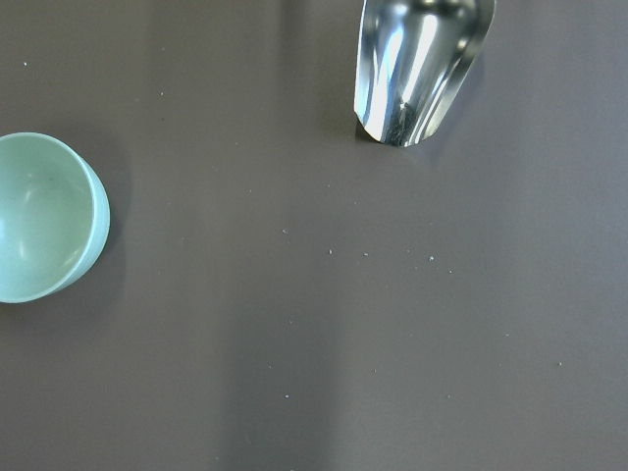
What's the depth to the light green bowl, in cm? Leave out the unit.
40.7
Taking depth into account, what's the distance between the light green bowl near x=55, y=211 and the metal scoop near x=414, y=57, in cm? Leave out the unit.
33.7
